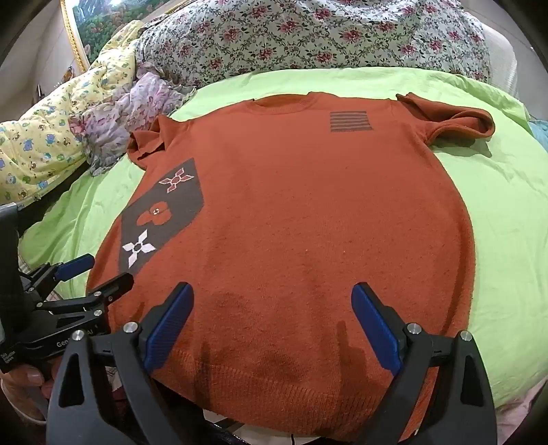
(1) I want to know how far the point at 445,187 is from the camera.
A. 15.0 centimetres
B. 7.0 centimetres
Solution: A
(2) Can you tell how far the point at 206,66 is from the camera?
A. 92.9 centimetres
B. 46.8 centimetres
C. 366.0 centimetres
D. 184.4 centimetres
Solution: B
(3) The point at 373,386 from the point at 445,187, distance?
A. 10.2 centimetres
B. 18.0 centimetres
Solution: B
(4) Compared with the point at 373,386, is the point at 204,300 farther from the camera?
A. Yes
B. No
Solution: A
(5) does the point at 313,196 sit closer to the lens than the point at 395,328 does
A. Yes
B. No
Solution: B
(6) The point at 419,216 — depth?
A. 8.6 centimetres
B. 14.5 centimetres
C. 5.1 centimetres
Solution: B
